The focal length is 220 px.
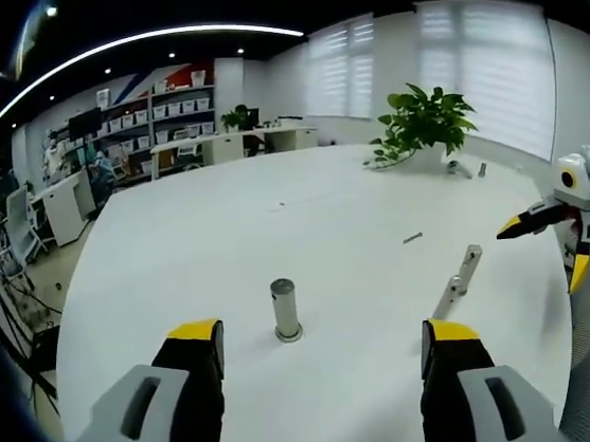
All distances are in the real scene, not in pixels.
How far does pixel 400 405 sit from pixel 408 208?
41.1cm

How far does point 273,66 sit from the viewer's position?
4.325 meters

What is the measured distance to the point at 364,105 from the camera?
9.000ft

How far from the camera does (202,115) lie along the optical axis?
4.208 metres

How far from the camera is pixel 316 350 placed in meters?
0.180

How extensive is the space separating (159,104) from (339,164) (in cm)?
467.9

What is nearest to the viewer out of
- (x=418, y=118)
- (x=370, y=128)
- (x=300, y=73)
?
(x=418, y=118)

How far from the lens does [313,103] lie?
11.851ft

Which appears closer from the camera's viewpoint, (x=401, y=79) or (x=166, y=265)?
(x=166, y=265)

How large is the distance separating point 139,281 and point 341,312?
28.3 cm

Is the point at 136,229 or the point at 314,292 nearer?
the point at 314,292

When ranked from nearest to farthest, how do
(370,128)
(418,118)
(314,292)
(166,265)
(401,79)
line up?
(314,292) < (166,265) < (418,118) < (401,79) < (370,128)

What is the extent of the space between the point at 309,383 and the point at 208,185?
0.614m

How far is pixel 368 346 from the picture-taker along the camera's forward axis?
0.178 m

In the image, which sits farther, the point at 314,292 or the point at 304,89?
the point at 304,89

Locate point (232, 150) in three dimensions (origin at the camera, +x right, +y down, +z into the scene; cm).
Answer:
(-80.9, -89.2, 269.3)

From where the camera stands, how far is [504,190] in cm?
59.8

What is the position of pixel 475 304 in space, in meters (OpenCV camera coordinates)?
(0.217, 0.102, 0.195)

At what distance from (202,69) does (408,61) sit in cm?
415.9

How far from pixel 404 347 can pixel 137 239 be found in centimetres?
47.6

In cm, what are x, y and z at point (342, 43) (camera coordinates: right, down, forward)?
(65.6, -281.4, 267.0)

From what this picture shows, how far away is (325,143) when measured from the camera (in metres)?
3.618

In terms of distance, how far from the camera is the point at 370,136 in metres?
2.841
